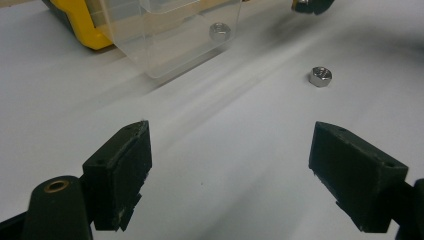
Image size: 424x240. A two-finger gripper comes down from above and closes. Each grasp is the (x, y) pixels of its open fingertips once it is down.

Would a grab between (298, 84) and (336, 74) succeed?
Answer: Yes

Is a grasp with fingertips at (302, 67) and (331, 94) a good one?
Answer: Yes

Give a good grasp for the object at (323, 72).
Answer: [[300, 71], [337, 87]]

